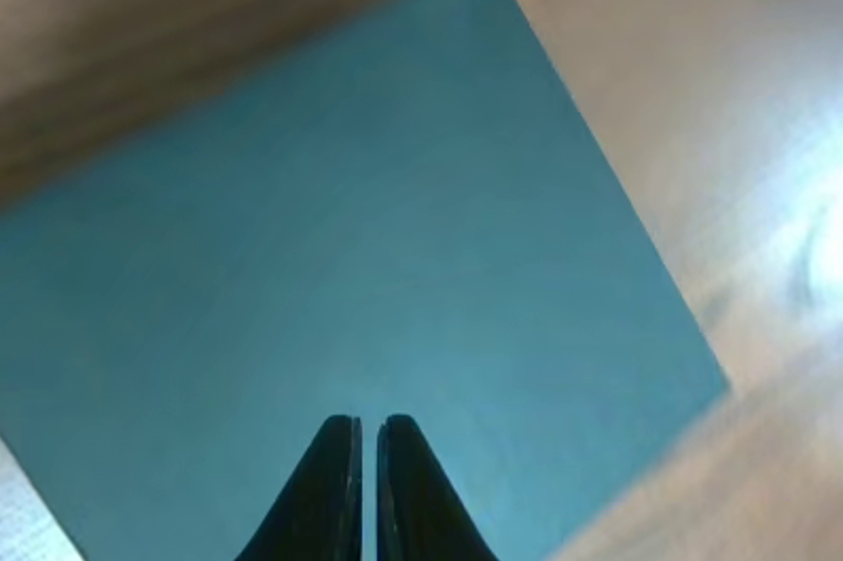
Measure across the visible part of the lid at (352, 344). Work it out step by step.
Real size ≈ 20.6 cm
Endpoints: (51, 510), (625, 195)
Size in pixels = √((625 - 51)² + (510 - 195)²) = 655 px
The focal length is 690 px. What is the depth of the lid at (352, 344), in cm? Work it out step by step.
Depth = focal length · real size / size in pixels = 690 · 20.6 / 655 = 21.7 cm
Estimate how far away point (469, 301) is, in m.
0.222
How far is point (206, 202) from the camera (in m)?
0.197
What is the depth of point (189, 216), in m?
0.195
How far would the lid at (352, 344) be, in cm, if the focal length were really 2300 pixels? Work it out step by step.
Depth = focal length · real size / size in pixels = 2300 · 20.6 / 655 = 72.3 cm
